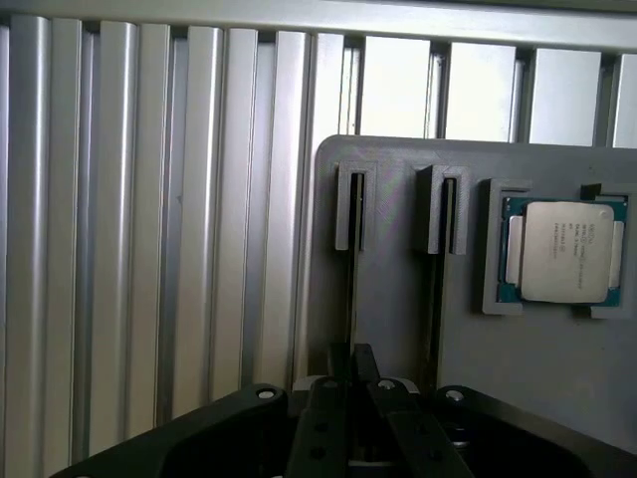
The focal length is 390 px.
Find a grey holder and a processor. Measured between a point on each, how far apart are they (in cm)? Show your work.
Grey holder: at (398, 299), depth ≈ 17.7 cm
Processor: at (562, 251), depth ≈ 16.2 cm
Offset across the image ≈ 6.9 cm
Depth offset = 17.7 - 16.2 = 1.5 cm
Total distance = √(offset across the image² + depth offset²) = √(6.9² + 1.5²) = 7.1 cm
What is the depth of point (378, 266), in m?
0.18
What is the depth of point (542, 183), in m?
0.17
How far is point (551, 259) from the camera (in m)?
0.16
